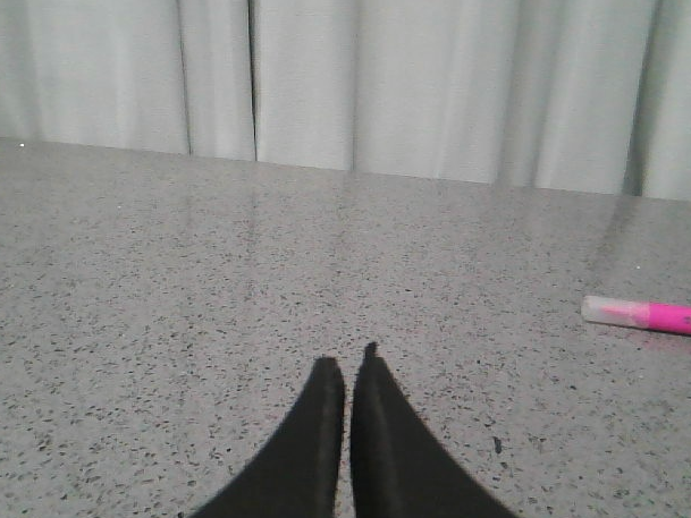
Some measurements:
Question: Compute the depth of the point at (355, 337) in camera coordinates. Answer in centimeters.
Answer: 30.3

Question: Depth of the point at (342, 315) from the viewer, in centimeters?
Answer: 32.3

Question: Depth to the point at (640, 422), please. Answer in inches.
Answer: 10.1

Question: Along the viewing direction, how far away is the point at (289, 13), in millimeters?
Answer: 540

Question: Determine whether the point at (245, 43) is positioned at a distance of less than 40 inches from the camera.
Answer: Yep

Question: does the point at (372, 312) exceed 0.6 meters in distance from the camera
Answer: Nope

